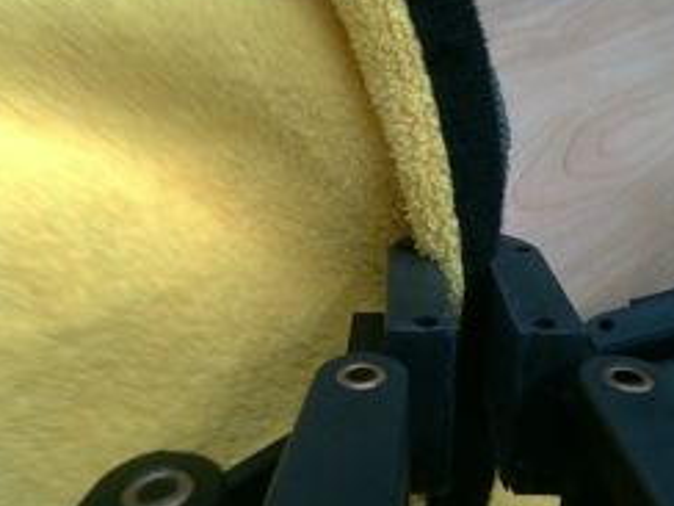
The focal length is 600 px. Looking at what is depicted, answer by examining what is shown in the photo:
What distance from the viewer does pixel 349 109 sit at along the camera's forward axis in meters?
0.109

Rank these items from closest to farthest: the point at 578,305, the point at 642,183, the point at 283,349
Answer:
the point at 283,349, the point at 578,305, the point at 642,183

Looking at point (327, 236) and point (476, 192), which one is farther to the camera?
point (327, 236)

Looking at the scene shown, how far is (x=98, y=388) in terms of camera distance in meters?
0.106

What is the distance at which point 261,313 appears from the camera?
0.117m

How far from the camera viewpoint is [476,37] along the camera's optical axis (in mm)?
89

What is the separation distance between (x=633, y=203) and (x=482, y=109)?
0.131 m

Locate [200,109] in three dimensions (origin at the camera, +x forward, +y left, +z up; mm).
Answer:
(125, 27, 29)

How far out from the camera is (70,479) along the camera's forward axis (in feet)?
0.324

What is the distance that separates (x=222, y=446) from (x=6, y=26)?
101mm

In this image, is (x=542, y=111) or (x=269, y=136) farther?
(x=542, y=111)

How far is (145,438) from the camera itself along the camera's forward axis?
10.3 centimetres

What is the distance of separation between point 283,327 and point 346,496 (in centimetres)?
6.4

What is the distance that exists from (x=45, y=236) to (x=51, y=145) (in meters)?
0.023

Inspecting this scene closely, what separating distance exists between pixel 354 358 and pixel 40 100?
97mm

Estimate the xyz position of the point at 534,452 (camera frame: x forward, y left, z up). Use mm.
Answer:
(73, -25, -25)

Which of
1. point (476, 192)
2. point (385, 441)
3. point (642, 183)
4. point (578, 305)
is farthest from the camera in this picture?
point (642, 183)

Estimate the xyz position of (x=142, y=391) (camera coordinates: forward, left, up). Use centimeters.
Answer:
(10.6, 3.3, -2.4)

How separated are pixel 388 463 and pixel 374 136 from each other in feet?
0.216

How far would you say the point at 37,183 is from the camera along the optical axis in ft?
0.402

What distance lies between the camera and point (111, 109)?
0.131 meters

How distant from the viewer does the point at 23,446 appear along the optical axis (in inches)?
3.94

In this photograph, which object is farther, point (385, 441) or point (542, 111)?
point (542, 111)
